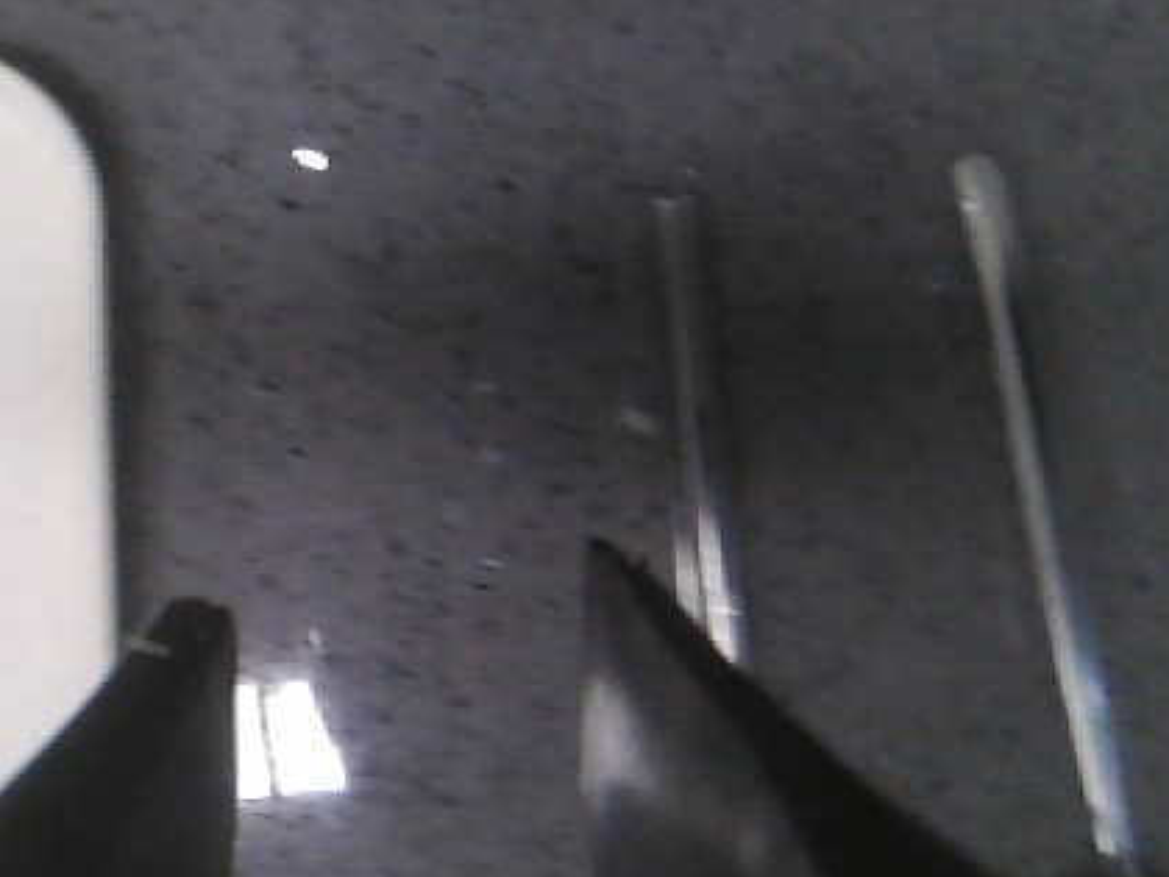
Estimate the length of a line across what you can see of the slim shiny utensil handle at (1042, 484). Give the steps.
Actual size ≈ 13.3 cm
Opposite edges: (976, 157), (1120, 867)
Size in the image = √((1120 - 976)² + (867 - 157)²) = 724 px
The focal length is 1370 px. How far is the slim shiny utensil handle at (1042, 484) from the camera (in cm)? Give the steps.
Depth = focal length × actual size / size in the image = 1370 × 13.3 / 724 = 25.2 cm
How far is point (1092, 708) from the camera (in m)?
0.254
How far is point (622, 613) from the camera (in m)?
0.107
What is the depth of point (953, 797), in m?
0.253
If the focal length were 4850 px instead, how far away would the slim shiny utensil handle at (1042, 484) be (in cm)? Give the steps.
Depth = focal length × actual size / size in the image = 4850 × 13.3 / 724 = 89.1 cm
